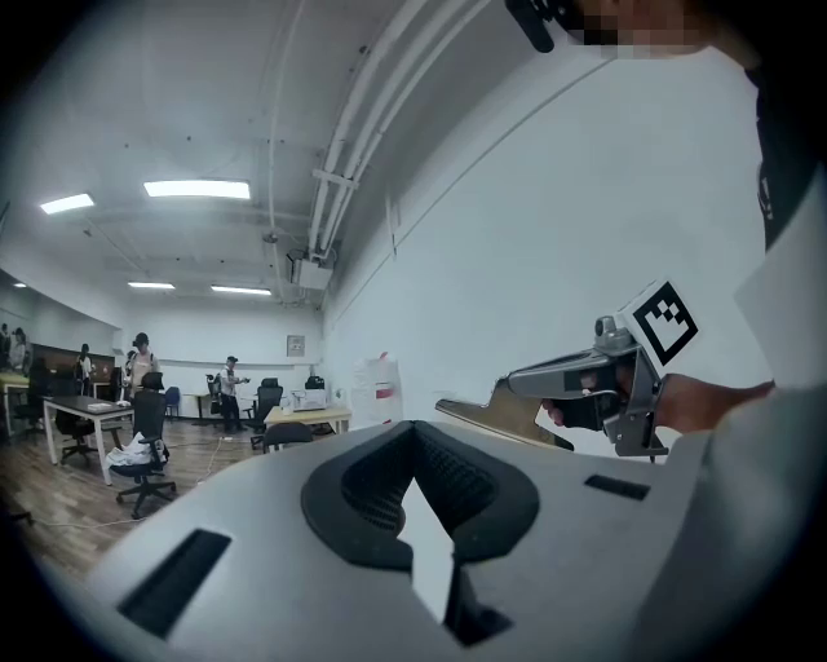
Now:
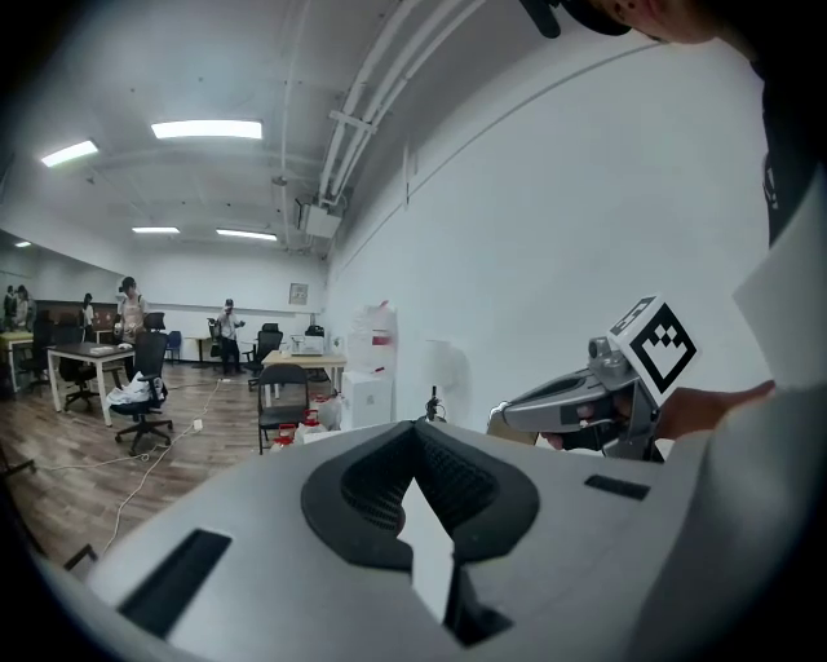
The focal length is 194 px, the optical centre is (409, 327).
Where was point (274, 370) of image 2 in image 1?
[277, 430]
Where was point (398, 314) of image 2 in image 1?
[399, 365]
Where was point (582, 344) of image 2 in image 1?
hidden
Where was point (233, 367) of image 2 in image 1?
[234, 424]
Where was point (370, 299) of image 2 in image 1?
[368, 349]
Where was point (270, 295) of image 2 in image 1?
[267, 348]
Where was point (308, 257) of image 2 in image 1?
[303, 309]
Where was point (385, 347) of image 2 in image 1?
[389, 399]
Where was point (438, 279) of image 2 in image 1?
[435, 328]
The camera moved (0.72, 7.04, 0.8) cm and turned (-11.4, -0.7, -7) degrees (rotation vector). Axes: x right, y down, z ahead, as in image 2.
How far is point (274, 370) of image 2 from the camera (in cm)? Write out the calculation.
In image 1: (277, 430)
Lens distortion: too large to triangulate
Depth ≈ 157.0 cm
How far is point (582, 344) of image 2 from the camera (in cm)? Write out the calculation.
In image 1: hidden, so can't triangulate
Depth ≈ 41.8 cm
